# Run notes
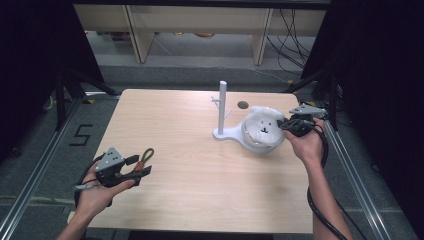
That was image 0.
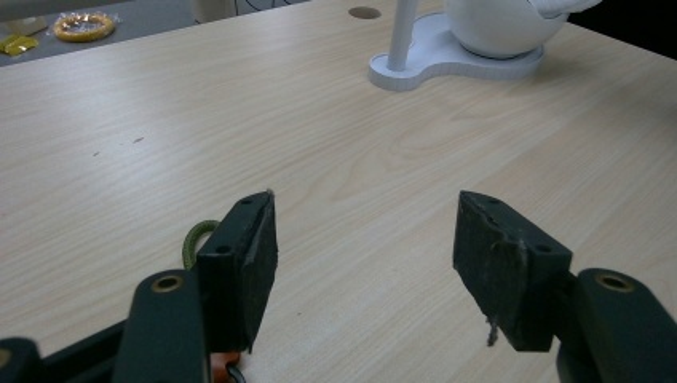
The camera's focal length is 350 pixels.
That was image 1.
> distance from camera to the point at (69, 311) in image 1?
19.1 cm
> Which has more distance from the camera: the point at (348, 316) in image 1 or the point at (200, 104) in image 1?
The point at (200, 104) in image 1
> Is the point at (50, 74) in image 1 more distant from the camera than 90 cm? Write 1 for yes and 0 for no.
0
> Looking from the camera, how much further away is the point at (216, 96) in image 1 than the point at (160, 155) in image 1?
6.3 cm
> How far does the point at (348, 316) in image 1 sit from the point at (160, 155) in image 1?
19.9 cm
